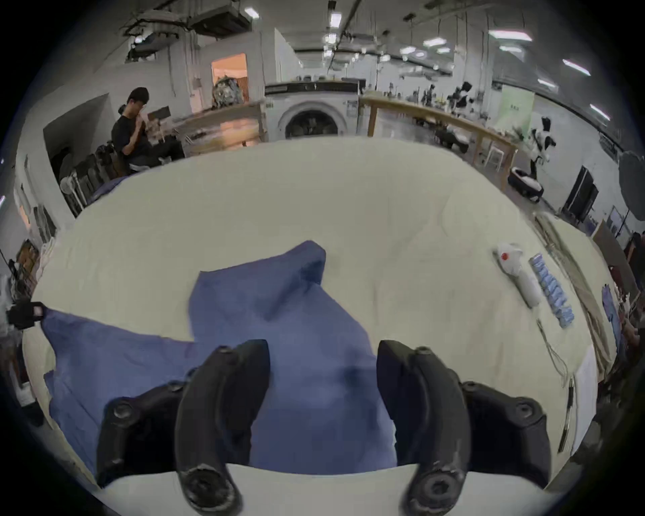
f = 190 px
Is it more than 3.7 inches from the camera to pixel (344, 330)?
Yes.
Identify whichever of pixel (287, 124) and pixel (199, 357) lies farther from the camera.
That's pixel (287, 124).
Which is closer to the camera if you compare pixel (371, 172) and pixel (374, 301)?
Pixel (374, 301) is nearer the lens.
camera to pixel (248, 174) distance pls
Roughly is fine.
About 17 inches from the camera.
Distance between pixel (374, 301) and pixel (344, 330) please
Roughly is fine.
2 inches or so.
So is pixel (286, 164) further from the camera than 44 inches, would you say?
No.
